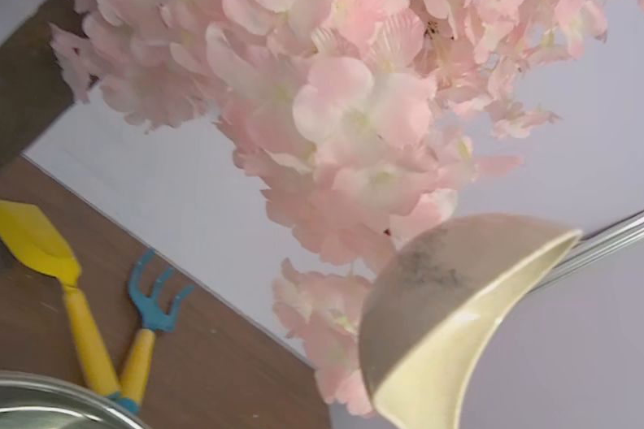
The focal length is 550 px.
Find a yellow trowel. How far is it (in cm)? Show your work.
Location: (18, 220)
Opposite edges: (8, 201), (118, 381)
Apparent size = √((118 − 8)² + (381 − 201)²) = 211 px
Physical size ≈ 20.0 cm
Distance from the camera = focal length × physical size / apparent size = 550 × 20.0 / 211 = 52.1 cm
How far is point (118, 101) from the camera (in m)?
0.32
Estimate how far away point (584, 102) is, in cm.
71.3
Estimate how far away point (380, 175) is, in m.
0.18
